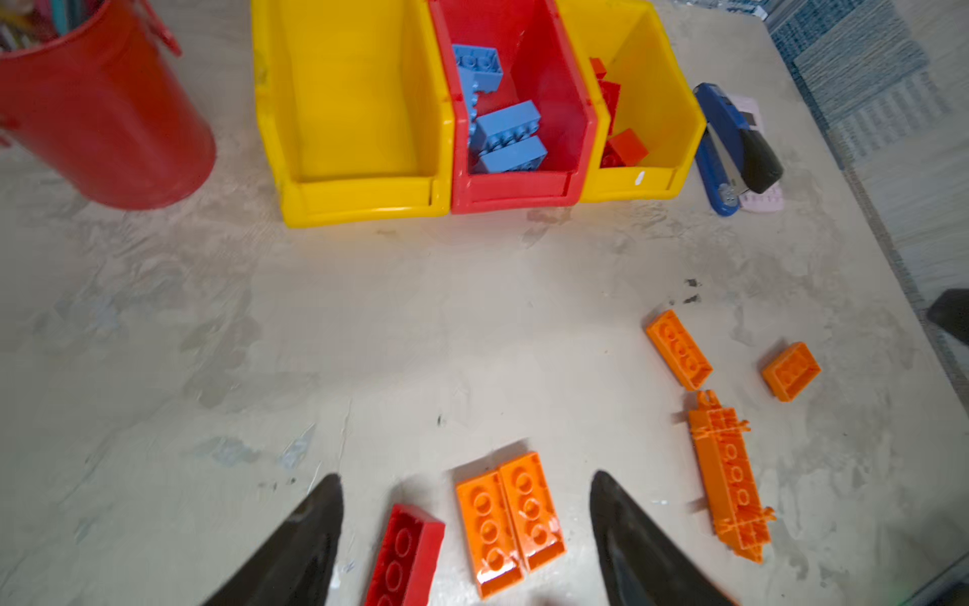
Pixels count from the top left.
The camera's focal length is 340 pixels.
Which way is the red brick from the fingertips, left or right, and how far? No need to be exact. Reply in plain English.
Looks like 35mm to the left.

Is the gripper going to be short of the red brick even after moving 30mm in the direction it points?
yep

